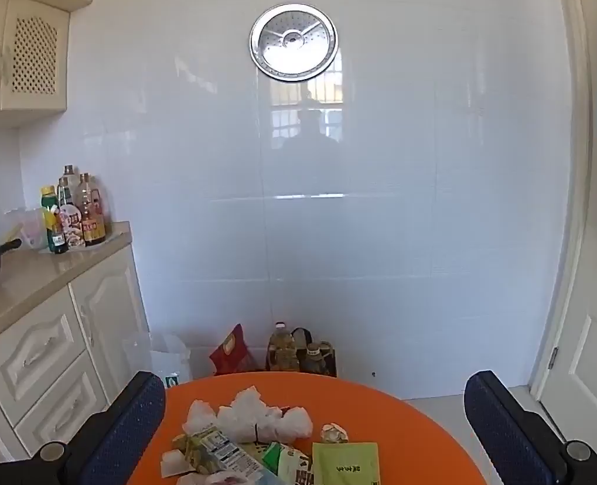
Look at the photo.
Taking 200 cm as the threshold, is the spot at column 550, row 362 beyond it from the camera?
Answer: no
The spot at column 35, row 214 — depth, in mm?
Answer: 1080 mm
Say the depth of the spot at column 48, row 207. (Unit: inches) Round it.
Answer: 41 in
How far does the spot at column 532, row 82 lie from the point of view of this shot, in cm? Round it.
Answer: 102 cm
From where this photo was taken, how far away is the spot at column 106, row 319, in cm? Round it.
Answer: 108 cm
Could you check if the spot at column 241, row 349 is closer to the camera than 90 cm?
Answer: no
